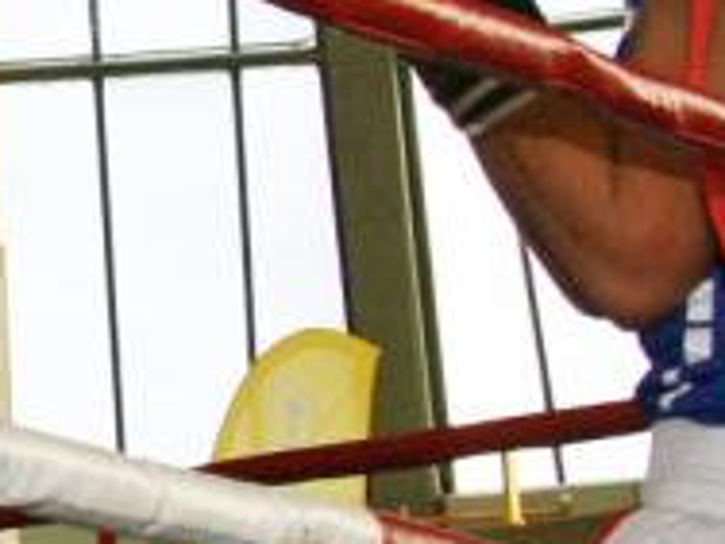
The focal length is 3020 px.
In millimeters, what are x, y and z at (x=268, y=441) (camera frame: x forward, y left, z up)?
(7598, 237, -425)

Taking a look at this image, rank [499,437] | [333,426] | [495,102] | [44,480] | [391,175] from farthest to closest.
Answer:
[391,175] → [333,426] → [499,437] → [495,102] → [44,480]

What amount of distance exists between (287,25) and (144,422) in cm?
205

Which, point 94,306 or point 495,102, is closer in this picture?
point 495,102

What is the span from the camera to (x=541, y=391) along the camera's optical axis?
1434 centimetres

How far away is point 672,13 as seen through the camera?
5.78 ft

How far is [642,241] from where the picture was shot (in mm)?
1738

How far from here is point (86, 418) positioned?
1458 cm

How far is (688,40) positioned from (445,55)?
0.36m

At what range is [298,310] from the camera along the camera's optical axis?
1410cm

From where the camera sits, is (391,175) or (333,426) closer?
(333,426)

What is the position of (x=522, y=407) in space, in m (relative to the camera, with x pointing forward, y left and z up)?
(14.15, -0.74, -0.62)

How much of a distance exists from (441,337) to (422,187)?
26.8 inches

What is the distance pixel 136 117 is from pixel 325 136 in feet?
3.95

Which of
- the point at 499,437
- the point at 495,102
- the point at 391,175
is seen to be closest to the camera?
the point at 495,102

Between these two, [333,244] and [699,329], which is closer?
[699,329]

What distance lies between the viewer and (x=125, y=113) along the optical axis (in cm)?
1457

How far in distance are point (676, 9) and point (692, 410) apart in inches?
9.1

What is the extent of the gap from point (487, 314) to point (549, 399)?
517 millimetres

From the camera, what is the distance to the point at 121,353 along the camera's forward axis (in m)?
14.7

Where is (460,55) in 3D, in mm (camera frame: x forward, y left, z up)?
(1370, -44, 98)

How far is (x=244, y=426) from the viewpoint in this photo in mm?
7694

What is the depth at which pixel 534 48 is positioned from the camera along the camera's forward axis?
1.40 meters
